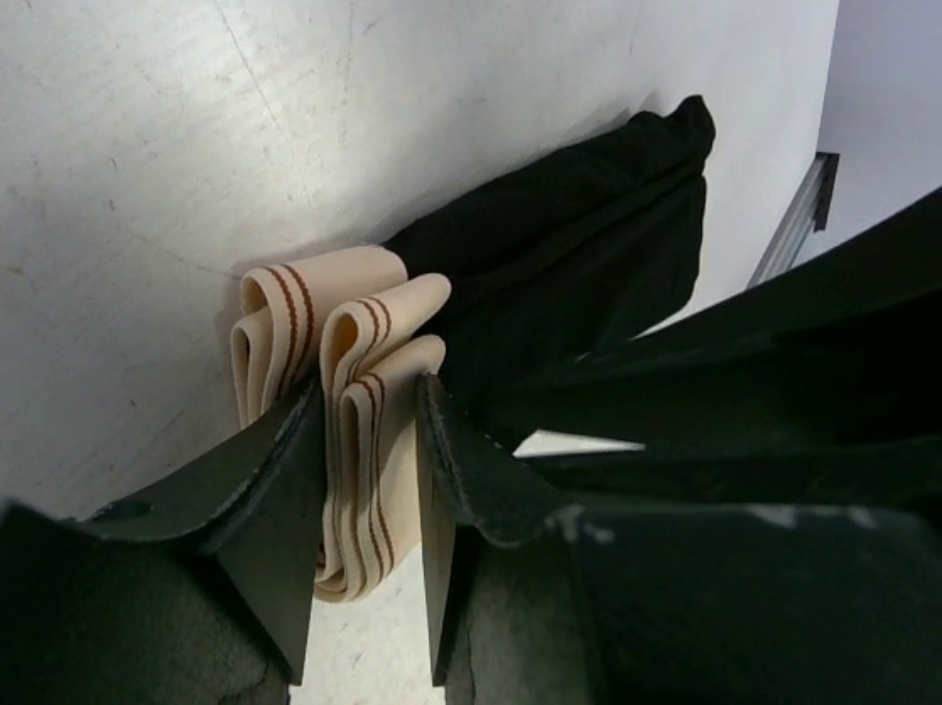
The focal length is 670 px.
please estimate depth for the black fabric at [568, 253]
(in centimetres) 22.5 cm
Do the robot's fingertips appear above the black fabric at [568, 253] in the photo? no
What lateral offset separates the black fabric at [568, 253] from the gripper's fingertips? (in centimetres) 6.1 cm right
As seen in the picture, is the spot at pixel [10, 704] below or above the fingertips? below
